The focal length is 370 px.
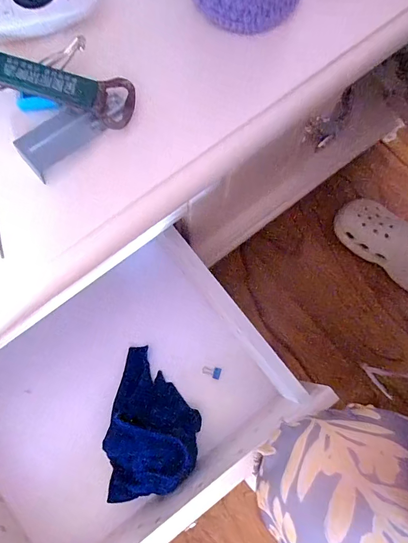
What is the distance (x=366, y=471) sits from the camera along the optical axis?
0.771 feet

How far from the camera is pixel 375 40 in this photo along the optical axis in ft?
0.99

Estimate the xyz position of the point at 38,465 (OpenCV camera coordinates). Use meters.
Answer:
(-0.233, 0.274, 0.486)

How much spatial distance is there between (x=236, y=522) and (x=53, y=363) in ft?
1.36

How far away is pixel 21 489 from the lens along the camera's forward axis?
1.542 feet

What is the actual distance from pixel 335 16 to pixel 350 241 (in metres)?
0.45

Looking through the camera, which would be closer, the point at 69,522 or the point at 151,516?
the point at 151,516

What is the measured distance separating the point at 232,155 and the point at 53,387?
1.353ft

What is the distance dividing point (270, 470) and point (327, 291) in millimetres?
512

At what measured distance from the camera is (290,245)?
29.33 inches

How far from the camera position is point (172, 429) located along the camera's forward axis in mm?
451

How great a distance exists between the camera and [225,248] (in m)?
0.59

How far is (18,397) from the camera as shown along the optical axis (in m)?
0.49

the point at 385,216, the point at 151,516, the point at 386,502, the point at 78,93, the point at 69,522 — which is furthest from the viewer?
the point at 385,216

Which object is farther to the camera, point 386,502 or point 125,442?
point 125,442

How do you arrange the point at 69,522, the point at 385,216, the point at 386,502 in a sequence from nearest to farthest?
the point at 386,502
the point at 69,522
the point at 385,216

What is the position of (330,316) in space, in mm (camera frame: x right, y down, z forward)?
(247, 91, 723)

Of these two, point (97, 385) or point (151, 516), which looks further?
point (97, 385)

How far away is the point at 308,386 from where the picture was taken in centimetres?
42.7

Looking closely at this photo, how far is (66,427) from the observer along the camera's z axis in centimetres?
50.7

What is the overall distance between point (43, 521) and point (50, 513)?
0.036 ft

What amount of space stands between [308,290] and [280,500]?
0.52 meters

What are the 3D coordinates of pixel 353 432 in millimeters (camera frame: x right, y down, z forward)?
(108, 118, 261)
